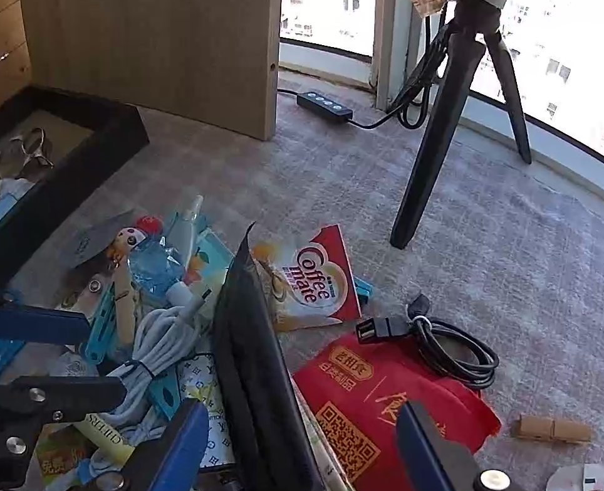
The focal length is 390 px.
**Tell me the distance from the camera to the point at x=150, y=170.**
Somewhere near 354 millimeters.

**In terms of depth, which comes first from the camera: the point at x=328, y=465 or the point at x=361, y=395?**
The point at x=328, y=465.

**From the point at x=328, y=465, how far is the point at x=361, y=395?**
It's about 43 millimeters.

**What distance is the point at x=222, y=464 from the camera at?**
Estimated at 165 millimeters.

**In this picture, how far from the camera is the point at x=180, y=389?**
It's 194 millimeters away.

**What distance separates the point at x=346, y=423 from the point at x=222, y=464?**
It's about 66 millimeters.

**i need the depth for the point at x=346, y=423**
Around 167 millimeters.

